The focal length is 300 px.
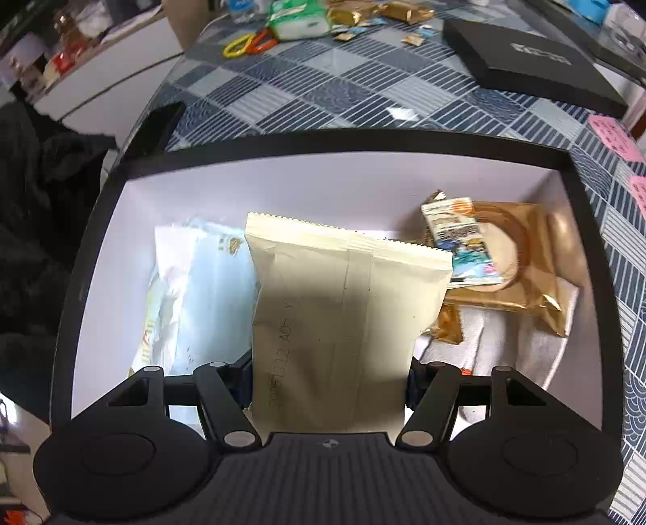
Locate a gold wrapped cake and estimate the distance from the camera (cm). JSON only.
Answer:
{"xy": [521, 267], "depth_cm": 15.2}

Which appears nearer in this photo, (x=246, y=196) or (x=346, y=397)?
(x=346, y=397)

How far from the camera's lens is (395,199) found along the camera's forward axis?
0.697 ft

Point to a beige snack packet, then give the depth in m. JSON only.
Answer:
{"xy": [339, 323], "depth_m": 0.106}

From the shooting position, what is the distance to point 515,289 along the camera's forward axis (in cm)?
14.8

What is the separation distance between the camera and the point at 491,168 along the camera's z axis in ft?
0.547

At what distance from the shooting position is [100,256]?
17.4 centimetres

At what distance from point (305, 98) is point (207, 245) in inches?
10.77

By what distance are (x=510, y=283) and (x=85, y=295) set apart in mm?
275

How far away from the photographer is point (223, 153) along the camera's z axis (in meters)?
0.176

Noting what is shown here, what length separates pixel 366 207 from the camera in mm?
224

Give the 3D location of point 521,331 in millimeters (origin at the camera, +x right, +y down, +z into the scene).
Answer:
(121, 34, 162)

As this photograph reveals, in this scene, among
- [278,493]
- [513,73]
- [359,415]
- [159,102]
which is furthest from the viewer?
[159,102]

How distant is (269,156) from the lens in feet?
0.586

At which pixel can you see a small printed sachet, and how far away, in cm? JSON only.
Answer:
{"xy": [460, 238], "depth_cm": 16.5}

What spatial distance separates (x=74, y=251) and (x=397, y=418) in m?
0.580

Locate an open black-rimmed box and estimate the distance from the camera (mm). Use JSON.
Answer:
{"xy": [323, 141], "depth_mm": 167}

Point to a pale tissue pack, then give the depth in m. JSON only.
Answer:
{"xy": [194, 291], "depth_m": 0.191}

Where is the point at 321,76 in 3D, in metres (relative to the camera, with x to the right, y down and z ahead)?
(-0.013, -0.297, 0.373)

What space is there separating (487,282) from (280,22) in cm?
54.5

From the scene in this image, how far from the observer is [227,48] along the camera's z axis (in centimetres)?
44.9

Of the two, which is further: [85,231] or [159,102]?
[159,102]
